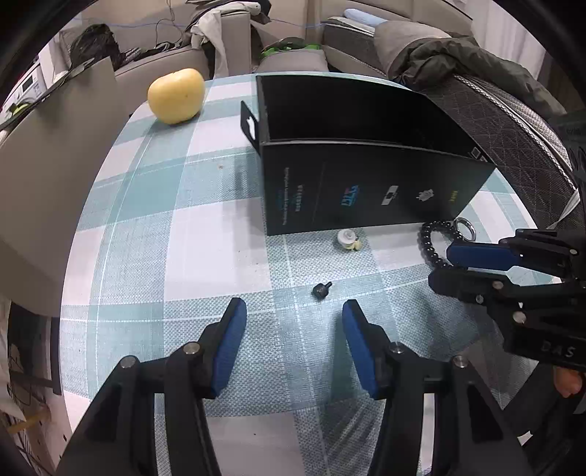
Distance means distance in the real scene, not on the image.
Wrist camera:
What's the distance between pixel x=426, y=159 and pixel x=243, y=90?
~12.3 inches
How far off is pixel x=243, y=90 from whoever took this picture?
~11.3 inches
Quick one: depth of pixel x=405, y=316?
~5.0 inches
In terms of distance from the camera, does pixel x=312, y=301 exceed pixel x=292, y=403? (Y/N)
Y
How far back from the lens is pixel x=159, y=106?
~7.4 inches
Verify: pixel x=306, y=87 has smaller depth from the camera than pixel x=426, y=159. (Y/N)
N
